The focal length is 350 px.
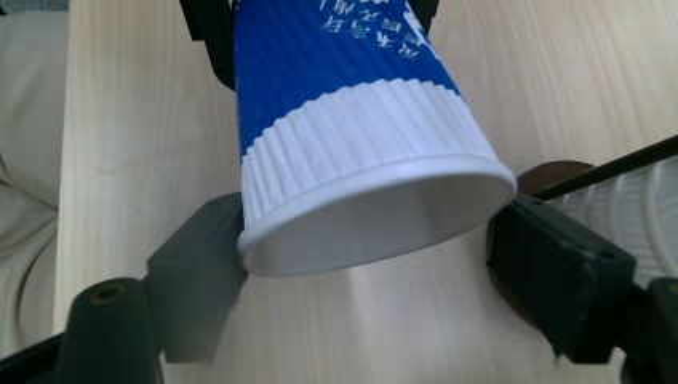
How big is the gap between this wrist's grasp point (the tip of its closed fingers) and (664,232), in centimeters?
10.3

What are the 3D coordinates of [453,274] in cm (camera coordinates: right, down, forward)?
(6.6, 4.8, 19.9)

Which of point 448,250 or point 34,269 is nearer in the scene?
point 448,250

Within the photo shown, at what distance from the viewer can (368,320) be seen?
188mm

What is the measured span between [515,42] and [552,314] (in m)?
0.230

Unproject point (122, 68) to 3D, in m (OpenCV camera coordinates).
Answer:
(-0.130, -0.074, 0.208)

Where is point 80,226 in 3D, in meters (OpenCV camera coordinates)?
(-0.137, 0.019, 0.184)

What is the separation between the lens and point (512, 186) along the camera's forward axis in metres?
0.072

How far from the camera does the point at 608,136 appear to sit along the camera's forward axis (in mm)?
234

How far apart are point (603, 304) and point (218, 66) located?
0.123 metres

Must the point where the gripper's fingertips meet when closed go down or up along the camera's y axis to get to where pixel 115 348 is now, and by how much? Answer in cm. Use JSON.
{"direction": "down", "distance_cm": 1.7}

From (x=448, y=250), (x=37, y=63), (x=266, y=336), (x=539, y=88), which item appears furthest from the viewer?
(x=37, y=63)

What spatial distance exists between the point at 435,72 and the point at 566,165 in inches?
7.45

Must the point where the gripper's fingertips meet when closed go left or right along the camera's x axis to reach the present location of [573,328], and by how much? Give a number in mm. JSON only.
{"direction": "right", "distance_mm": 39}

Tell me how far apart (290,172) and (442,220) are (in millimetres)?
49

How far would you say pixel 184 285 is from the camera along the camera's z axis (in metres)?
0.064

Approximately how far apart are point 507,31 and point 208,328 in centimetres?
27.1

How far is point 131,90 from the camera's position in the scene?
0.674ft

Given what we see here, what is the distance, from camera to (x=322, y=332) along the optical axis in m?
0.184

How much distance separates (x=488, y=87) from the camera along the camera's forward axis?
233mm

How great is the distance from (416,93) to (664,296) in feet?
0.185

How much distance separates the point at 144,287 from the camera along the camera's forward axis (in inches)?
2.56

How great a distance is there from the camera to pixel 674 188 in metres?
0.117

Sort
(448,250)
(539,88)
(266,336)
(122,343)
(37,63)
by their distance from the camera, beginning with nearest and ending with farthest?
(122,343) < (266,336) < (448,250) < (539,88) < (37,63)

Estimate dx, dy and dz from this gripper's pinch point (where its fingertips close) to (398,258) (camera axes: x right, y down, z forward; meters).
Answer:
(0.026, 0.032, 0.086)

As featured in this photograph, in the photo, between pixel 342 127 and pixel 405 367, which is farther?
pixel 405 367
